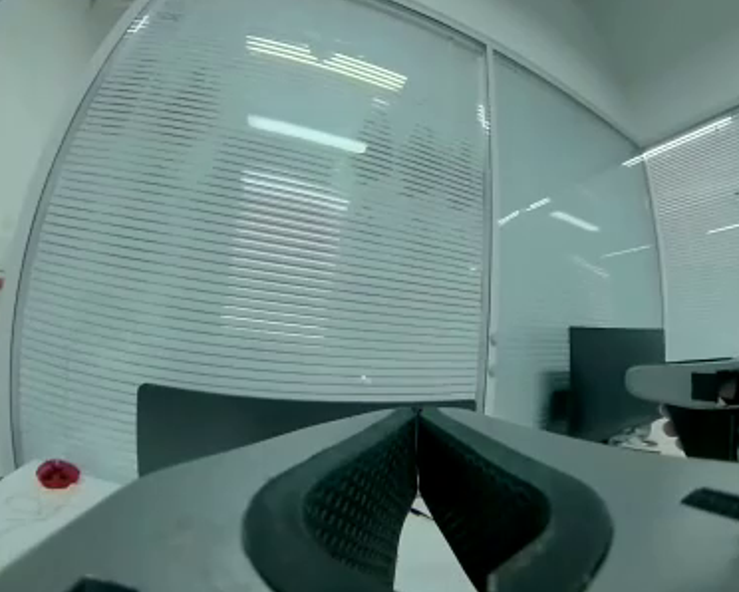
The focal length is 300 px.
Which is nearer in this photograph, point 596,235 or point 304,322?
point 304,322

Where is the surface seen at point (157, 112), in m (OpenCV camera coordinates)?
(-0.544, -0.440, 0.599)

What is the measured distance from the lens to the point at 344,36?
0.76 meters

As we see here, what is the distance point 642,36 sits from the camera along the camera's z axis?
3.512 ft

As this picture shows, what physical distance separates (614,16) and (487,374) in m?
2.74

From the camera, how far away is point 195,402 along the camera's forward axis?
1.859 feet

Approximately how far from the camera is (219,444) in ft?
1.88

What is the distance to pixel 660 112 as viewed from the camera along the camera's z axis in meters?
1.09

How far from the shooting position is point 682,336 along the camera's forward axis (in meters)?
1.07

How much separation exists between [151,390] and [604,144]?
2.00 meters

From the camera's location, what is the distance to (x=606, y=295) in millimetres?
1020

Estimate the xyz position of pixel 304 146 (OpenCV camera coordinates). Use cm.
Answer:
(-17.2, -37.9, 70.8)

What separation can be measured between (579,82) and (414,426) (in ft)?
6.22

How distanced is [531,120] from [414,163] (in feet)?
2.10

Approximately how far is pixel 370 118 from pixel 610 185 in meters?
1.22

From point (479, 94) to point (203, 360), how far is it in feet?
3.91

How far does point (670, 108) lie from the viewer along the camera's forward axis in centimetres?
102.8

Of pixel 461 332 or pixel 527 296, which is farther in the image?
pixel 527 296

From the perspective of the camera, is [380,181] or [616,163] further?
[616,163]

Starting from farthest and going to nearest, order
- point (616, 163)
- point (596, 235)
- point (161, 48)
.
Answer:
point (616, 163)
point (596, 235)
point (161, 48)

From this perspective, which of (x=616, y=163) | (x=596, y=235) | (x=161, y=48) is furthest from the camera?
(x=616, y=163)

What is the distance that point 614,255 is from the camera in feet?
3.50

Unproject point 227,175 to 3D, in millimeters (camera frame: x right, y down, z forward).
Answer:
(-341, -275, 650)
